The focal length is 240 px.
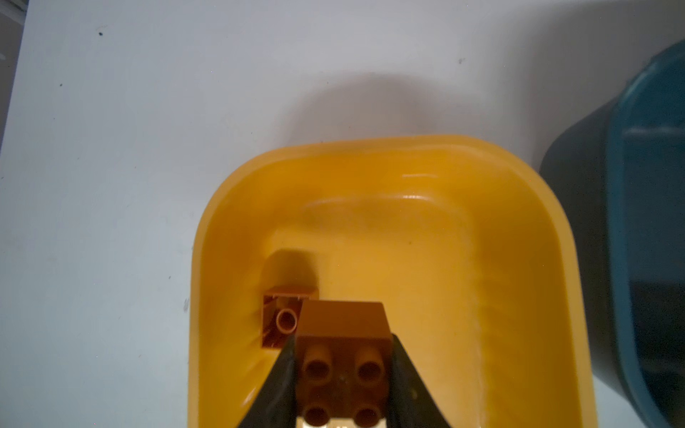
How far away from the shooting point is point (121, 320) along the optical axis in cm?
18.7

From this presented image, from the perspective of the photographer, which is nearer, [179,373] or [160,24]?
[179,373]

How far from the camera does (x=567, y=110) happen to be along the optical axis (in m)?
0.154

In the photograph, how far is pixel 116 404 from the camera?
18.2 centimetres

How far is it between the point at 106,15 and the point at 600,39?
1.271ft

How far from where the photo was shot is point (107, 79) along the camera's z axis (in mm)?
209

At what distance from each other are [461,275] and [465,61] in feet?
0.451

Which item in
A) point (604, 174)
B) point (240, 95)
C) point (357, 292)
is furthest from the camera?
point (240, 95)

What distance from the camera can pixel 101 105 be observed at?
0.207 metres

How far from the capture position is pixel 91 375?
0.612 feet

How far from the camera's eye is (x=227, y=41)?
19.7cm

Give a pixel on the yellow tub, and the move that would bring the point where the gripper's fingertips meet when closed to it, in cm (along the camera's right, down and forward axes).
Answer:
(519,222), offset (8.3, -4.5, 1.7)

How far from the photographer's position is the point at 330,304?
0.095 m

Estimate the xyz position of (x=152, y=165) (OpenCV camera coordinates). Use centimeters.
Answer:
(-15.2, -3.3, 19.5)

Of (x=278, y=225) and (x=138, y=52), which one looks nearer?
(x=278, y=225)

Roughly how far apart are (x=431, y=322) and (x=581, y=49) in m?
0.192

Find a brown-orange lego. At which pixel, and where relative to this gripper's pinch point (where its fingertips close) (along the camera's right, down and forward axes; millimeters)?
[343, 321], offset (2, -13, -9)

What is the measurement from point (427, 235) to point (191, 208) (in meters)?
0.176

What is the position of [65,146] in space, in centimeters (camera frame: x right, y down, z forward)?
(-23.9, -5.0, 20.8)
